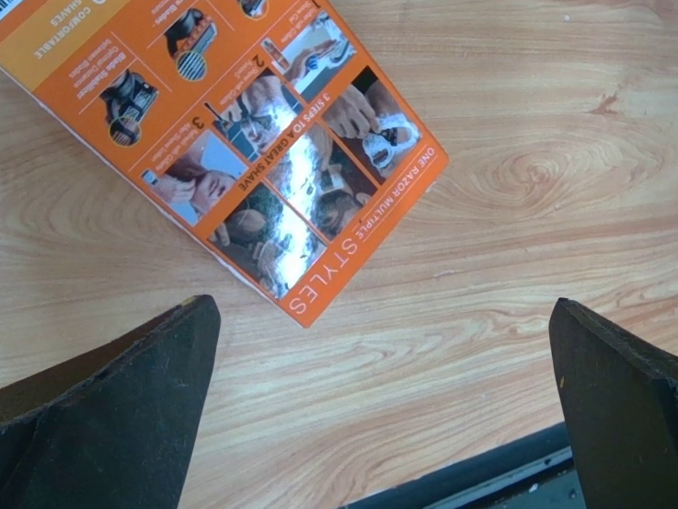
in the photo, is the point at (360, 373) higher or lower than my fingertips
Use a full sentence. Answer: The point at (360, 373) is lower in the photo.
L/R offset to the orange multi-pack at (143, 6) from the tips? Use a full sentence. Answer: Relative to the jaws, the side-to-side position of the orange multi-pack at (143, 6) is 81 mm to the left.
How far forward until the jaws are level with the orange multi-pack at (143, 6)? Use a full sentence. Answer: In the gripper's forward direction, the gap from the tips to the orange multi-pack at (143, 6) measures 102 mm.
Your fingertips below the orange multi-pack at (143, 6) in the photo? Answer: Yes.
